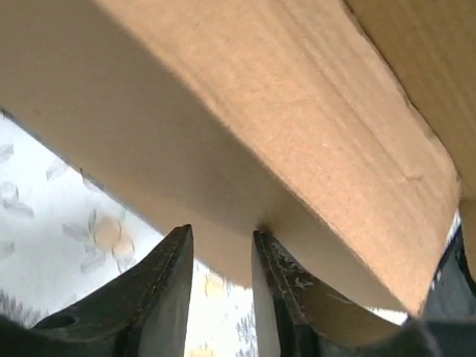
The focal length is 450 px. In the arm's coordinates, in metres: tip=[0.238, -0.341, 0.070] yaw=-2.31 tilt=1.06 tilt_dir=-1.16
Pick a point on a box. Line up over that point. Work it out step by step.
Box: pixel (93, 41)
Where the gripper would land: (145, 234)
Offset right in the picture: about -0.051 m
Offset up in the picture: about 0.051 m
Picture right, in the arm's axes = (cos(yaw), sin(yaw)) = (cos(-2.31), sin(-2.31)) = (-0.674, -0.739)
Picture up, in the arm's axes = (-sin(yaw), cos(yaw)) = (0.739, -0.674)
Move = offset right * picture right + offset up * picture up = -0.051 * (-0.674, -0.739) + 0.051 * (0.739, -0.674) = (0.072, 0.003) m
Goal = tip + move = (0.238, -0.341) + (0.072, 0.003) = (0.310, -0.338) m
Distance to move = sqrt(0.072^2 + 0.003^2) = 0.072 m
Lined up before moving (within 0.02 m)? 0.072 >= 0.02, so no
